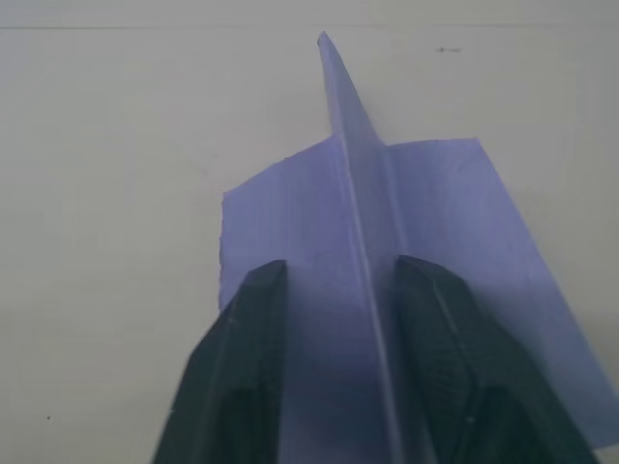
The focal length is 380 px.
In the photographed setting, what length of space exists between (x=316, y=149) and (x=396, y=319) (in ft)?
0.19

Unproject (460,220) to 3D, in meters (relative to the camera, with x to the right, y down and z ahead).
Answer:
(0.043, -0.003, 0.107)

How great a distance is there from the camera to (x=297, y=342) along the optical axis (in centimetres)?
9.2

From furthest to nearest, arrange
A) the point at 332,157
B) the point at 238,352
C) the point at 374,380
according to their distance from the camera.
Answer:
the point at 332,157
the point at 374,380
the point at 238,352

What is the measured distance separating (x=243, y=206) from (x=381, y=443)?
0.07m

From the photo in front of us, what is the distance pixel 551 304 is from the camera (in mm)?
92

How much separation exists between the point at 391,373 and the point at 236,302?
0.113 feet

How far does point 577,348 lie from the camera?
0.09m

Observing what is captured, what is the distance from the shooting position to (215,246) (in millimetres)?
122

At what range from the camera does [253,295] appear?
0.251ft

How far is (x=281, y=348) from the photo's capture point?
2.92 inches

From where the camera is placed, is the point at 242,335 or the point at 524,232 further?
the point at 524,232

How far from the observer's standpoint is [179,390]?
0.201 ft

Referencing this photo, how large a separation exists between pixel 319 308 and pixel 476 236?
0.158ft

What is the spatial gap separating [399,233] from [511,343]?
1.98 inches

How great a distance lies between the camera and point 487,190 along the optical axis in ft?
0.36

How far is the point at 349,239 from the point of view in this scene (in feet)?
0.32

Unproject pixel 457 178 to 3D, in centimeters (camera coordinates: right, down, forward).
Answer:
(4.4, -1.5, 11.3)

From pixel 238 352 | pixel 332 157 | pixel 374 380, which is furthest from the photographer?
pixel 332 157

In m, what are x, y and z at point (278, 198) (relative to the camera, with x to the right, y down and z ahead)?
(-0.010, -0.009, 0.115)

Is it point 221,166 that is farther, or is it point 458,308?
point 221,166

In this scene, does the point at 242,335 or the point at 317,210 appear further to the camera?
the point at 317,210

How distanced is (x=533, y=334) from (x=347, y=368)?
4.3 centimetres
